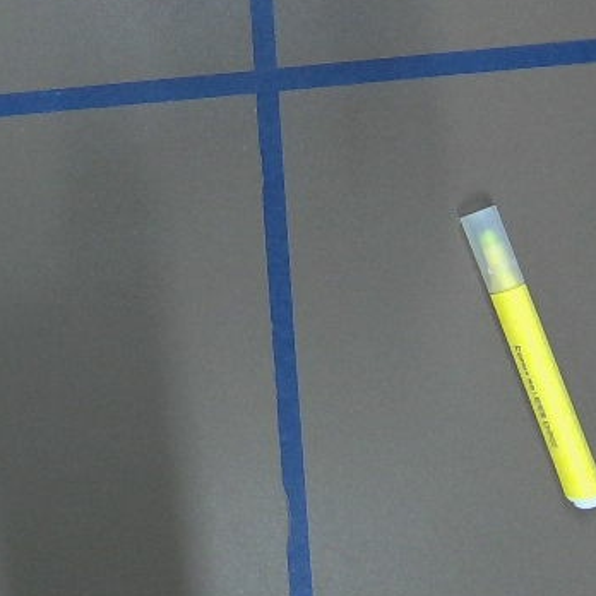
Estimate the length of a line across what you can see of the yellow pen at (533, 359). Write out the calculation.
Actual span ≈ 13.4 cm
Edge pixels: (477, 212), (591, 508)
Apparent span = √((591 - 477)² + (508 - 212)²) = 317 px
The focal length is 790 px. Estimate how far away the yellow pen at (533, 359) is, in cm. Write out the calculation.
Depth = focal length × actual span / apparent span = 790 × 13.4 / 317 = 33.4 cm
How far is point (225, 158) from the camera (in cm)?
35.4
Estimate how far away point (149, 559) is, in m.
0.36
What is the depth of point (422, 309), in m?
0.35
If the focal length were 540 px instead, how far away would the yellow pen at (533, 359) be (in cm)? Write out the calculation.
Depth = focal length × actual span / apparent span = 540 × 13.4 / 317 = 22.8 cm
